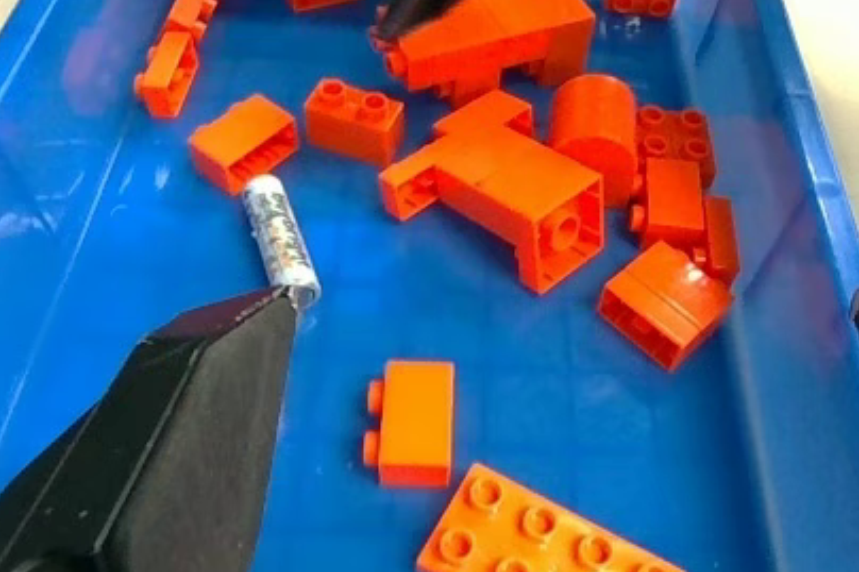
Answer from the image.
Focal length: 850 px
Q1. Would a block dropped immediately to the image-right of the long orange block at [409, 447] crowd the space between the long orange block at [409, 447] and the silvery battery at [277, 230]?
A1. No.

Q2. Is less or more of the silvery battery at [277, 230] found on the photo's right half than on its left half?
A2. Less.

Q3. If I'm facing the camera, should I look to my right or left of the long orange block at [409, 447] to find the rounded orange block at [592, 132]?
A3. Left.

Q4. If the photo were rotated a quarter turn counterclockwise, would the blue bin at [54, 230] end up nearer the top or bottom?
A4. Bottom.

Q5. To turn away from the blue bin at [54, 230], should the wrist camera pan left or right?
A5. Right.

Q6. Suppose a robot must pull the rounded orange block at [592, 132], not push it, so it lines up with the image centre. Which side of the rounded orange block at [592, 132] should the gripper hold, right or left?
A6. Left.

